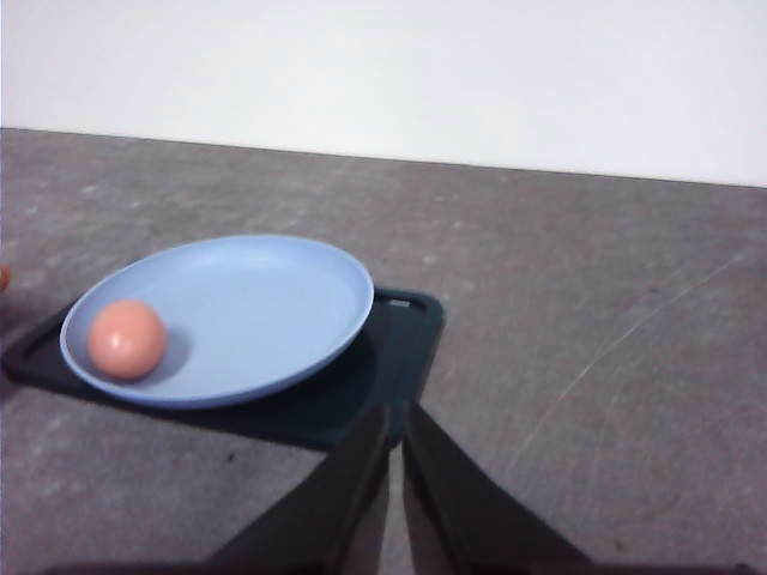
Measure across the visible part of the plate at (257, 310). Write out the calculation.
True size ≈ 19.0 cm
Edge pixels: (63, 353), (373, 291)
Size in pixels = √((373 − 63)² + (353 − 291)²) = 316 px
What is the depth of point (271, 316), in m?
0.388
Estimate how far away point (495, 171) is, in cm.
70.1
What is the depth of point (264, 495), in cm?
27.2
